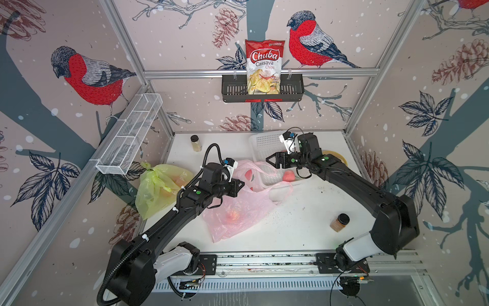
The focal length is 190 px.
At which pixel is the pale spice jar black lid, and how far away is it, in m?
(194, 138), 1.068 m
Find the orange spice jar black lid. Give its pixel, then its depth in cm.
(343, 219), 75.7 cm
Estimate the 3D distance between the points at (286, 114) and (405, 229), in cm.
86.9
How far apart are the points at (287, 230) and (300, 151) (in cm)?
40.0
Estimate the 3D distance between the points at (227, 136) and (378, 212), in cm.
96.3
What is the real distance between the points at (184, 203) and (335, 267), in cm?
64.6
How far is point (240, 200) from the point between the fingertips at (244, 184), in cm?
8.1
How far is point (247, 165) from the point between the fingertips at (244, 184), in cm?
10.2
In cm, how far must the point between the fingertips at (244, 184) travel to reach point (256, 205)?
11.2
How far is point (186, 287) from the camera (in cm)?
72.9
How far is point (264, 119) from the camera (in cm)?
121.6
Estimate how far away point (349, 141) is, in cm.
122.6
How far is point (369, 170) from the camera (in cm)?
106.7
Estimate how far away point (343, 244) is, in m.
0.667
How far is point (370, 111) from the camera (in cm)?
111.5
